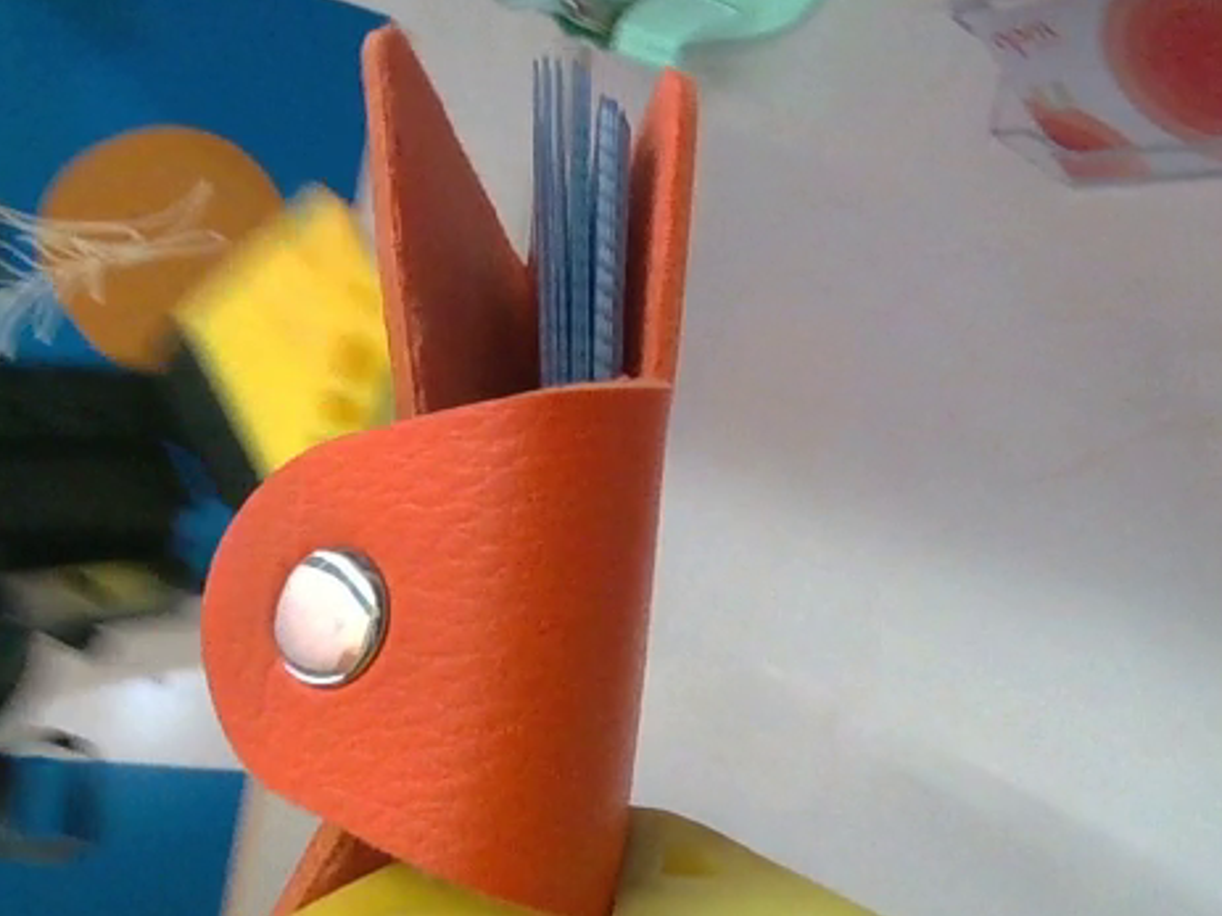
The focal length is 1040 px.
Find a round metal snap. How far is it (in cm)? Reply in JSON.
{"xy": [331, 611], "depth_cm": 7.1}
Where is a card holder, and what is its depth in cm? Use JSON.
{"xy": [471, 764], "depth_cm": 6.9}
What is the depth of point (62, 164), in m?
0.64
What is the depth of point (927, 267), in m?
0.34
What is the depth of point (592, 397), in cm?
6.9
